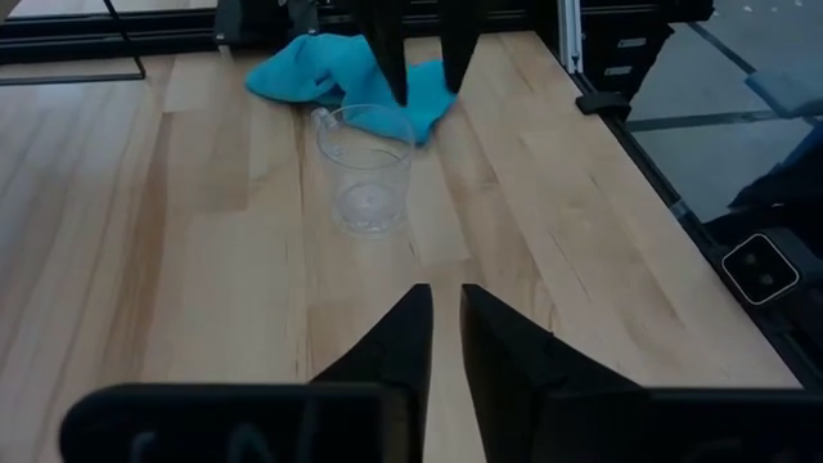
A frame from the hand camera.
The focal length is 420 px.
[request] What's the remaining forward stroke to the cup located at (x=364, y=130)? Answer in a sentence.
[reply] To be level with the cup located at (x=364, y=130), the gripper must still advance 34.8 cm.
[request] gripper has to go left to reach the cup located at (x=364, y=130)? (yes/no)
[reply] yes
